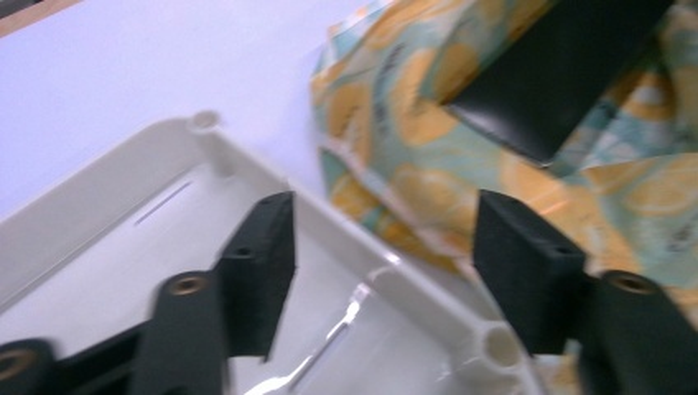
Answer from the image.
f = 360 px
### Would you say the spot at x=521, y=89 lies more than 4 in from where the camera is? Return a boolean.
True

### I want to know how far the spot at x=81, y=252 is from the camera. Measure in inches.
Estimated at 7.0 in.

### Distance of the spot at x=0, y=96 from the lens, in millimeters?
Looks like 250 mm.

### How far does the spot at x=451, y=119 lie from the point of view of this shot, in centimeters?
It's 12.3 cm away.

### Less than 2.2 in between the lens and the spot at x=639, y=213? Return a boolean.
False

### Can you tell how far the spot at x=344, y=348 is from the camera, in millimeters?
The spot at x=344, y=348 sits about 150 mm away.

